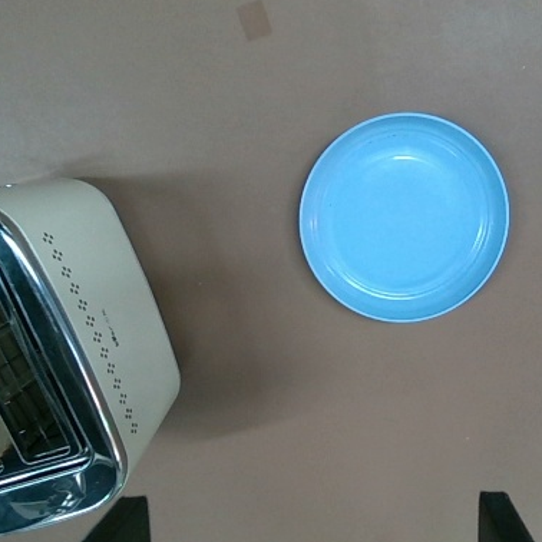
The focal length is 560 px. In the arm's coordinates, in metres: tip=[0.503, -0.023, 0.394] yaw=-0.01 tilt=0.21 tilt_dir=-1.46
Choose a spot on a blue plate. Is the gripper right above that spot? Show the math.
Blue plate: pixel (403, 202)
Going straight down, the gripper lands at: (331, 242)
Offset right in the image ≈ 0.070 m
Offset up in the image ≈ 0.036 m
Image right, in the arm's axes = (cos(yaw), sin(yaw)) = (cos(-0.01), sin(-0.01)) = (1.000, -0.010)
Image up, in the arm's axes = (-sin(yaw), cos(yaw)) = (0.010, 1.000)
Move = offset right × image right + offset up × image up = 0.070 × (1.000, -0.010) + 0.036 × (0.010, 1.000) = (0.070, 0.035) m
New position = tip + move = (0.503, -0.023) + (0.070, 0.035) = (0.573, 0.012) m
Length of the move = √(0.070² + 0.035²) = 0.078 m
Lined up (within 0.02 m)? 0.078 ≥ 0.02, so no
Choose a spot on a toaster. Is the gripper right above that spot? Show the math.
Toaster: pixel (25, 273)
Going straight down, the gripper lands at: (331, 242)
Offset right in the image ≈ -0.200 m
Offset up in the image ≈ 0.018 m (measured in the arm's xy plane; from this camera angle, the point appears below the landing spot)
Image right, in the arm's axes = (cos(yaw), sin(yaw)) = (cos(-0.01), sin(-0.01)) = (1.000, -0.010)
Image up, in the arm's axes = (-sin(yaw), cos(yaw)) = (0.010, 1.000)
Move = offset right × image right + offset up × image up = -0.200 × (1.000, -0.010) + 0.018 × (0.010, 1.000) = (-0.200, 0.020) m
New position = tip + move = (0.503, -0.023) + (-0.200, 0.020) = (0.303, -0.003) m
Length of the move = √((-0.200)² + 0.020²) = 0.201 m
Lined up (within 0.02 m)? 0.201 ≥ 0.02, so no
